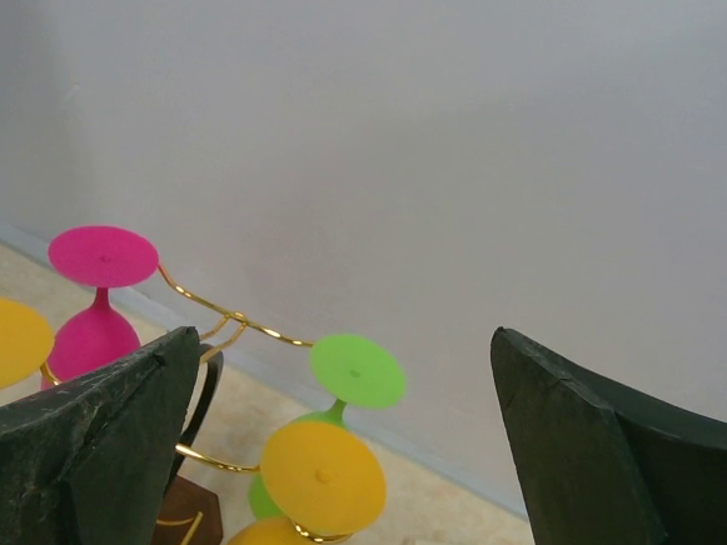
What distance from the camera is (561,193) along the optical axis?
46.5 centimetres

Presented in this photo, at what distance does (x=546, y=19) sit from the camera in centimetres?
40.3

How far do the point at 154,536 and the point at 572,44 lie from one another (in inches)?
22.32

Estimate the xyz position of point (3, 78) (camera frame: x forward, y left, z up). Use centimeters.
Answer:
(58.0, 43.6, 23.6)

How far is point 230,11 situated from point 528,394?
0.483 meters

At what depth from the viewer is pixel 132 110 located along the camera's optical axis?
55.4 cm

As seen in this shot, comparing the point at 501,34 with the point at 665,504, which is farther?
the point at 501,34

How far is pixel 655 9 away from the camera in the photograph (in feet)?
1.246

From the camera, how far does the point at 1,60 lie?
0.569m

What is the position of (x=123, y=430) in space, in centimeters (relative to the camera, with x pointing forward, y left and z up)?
(9.9, 4.9, -3.2)

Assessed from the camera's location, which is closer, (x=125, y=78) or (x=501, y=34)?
(x=501, y=34)

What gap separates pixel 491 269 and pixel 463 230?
52mm

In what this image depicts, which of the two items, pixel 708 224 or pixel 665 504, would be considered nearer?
pixel 665 504

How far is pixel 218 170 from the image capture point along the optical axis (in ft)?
1.835

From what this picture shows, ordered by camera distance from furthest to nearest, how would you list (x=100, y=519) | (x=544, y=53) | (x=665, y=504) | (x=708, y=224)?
(x=708, y=224) > (x=544, y=53) > (x=100, y=519) > (x=665, y=504)

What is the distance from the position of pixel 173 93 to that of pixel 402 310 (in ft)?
1.158

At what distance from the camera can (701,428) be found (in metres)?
0.076

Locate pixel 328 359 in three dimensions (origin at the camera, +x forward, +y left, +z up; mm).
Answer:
(367, 26, -65)

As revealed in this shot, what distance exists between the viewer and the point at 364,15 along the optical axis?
17.32 inches

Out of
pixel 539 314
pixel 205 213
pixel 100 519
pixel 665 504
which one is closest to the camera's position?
pixel 665 504

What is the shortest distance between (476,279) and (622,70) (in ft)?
0.774

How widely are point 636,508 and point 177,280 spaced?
25.55 inches

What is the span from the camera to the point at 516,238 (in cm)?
49.8
